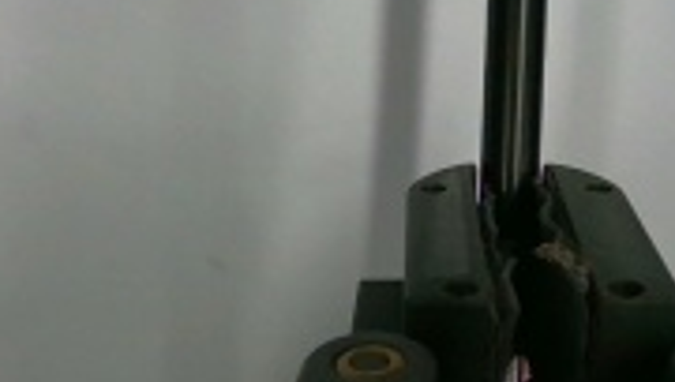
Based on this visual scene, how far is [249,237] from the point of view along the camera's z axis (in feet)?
0.484

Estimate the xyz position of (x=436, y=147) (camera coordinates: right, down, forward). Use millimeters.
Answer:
(18, -8, 144)

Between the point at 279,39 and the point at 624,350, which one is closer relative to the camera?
the point at 624,350

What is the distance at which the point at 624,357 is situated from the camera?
0.237 ft

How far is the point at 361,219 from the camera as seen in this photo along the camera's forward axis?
0.478ft

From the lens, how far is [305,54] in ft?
0.476

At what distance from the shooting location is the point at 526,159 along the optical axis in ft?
0.313

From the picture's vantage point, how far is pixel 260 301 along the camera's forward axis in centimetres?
14.8

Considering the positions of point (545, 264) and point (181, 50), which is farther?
point (181, 50)

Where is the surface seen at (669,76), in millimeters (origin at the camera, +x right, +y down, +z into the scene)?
(59, -20, 140)

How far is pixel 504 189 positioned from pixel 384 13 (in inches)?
2.27

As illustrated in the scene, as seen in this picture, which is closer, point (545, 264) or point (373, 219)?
point (545, 264)

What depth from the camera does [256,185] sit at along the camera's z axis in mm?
147

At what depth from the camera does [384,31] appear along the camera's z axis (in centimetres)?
14.4

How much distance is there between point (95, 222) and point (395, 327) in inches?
3.23

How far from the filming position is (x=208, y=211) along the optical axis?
0.148 m

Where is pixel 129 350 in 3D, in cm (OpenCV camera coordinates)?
(-3.7, 2.9, 15.1)

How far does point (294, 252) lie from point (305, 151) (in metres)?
0.018

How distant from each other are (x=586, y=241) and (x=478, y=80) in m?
0.064

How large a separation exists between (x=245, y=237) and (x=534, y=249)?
2.76 inches
